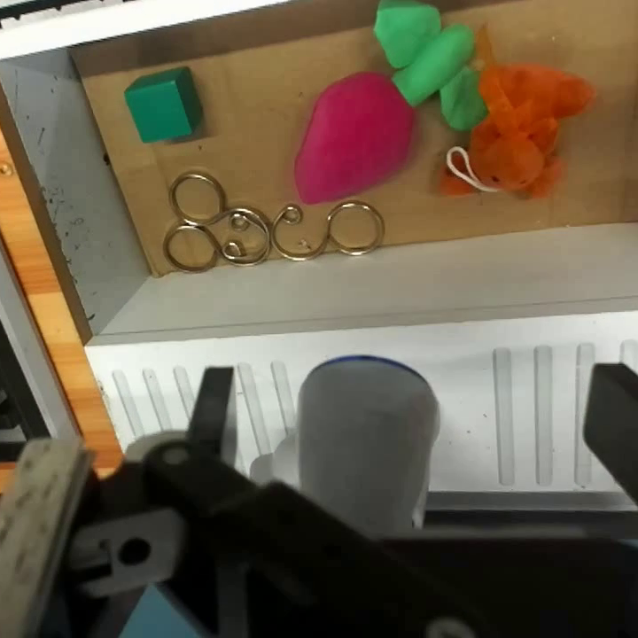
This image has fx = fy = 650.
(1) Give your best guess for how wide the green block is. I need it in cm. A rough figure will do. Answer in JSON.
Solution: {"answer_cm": 4}
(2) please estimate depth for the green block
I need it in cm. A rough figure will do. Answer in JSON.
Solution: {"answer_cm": 36}
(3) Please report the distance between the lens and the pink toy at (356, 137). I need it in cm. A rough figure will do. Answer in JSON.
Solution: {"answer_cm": 34}
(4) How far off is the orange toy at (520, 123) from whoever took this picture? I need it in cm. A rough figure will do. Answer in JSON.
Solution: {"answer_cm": 32}
